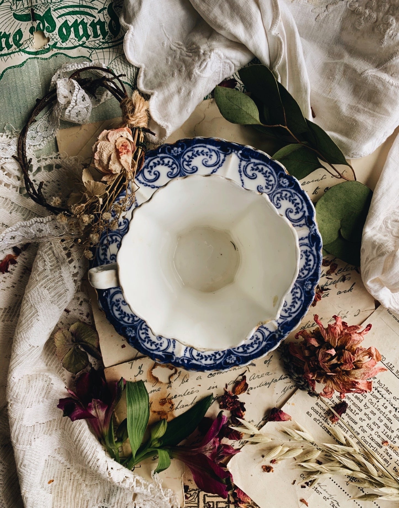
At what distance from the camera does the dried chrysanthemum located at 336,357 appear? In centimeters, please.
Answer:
Approx. 34.5 cm.
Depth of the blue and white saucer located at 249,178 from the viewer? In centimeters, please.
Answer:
Approx. 33.6 cm.
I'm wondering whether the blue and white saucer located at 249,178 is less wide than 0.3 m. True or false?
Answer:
True.
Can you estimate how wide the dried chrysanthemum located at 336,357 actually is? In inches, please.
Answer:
Approx. 2.3 in.
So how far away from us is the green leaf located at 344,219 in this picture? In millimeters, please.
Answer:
Approx. 360 mm.
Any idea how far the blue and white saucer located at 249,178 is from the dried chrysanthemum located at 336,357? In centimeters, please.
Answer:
Approx. 12.6 cm.
